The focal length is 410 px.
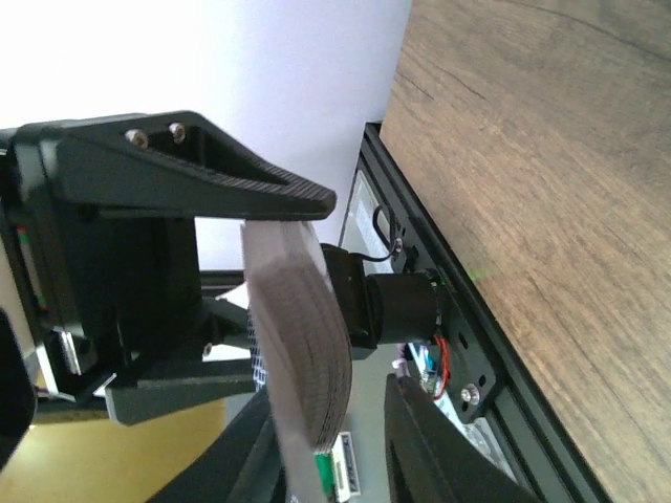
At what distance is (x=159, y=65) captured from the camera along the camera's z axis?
472 mm

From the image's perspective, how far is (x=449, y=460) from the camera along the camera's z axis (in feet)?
0.18

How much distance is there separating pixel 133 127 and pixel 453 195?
282mm

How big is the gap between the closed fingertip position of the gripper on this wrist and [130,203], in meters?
0.08

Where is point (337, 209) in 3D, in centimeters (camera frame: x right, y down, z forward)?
(0.6, -6.9, 66.8)

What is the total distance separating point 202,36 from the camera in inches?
18.18

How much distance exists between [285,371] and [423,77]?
38.9 cm

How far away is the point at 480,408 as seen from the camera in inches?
11.97

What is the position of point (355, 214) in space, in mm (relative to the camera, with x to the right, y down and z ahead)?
(34, -56, 618)

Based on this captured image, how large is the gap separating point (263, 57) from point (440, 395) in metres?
0.42

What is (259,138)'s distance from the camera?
55.8 centimetres

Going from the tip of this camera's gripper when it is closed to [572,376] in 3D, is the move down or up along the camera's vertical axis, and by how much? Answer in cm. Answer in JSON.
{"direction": "down", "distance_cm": 3.7}

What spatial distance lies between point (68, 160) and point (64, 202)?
0.049 feet

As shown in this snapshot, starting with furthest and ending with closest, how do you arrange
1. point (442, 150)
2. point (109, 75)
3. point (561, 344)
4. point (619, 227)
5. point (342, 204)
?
point (342, 204) > point (109, 75) > point (442, 150) > point (561, 344) > point (619, 227)

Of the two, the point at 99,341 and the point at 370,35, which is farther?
the point at 370,35

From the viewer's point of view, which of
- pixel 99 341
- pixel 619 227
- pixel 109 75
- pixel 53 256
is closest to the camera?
pixel 53 256

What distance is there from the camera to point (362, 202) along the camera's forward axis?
59.0 cm

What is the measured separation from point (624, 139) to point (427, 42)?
0.25 m

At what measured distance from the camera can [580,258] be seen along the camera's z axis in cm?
22.7

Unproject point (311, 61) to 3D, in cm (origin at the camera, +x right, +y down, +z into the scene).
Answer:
(-2.7, -23.6, 50.5)

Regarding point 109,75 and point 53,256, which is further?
point 109,75

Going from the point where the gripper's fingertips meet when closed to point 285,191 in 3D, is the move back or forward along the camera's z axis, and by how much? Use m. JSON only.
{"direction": "forward", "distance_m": 0.029}

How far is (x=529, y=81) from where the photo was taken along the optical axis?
0.26m

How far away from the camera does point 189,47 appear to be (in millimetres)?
467

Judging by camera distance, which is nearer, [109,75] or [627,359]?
[627,359]

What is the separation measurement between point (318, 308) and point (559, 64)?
0.768 feet

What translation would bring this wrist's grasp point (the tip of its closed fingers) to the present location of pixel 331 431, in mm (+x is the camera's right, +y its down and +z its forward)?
(-2, 14, 14)
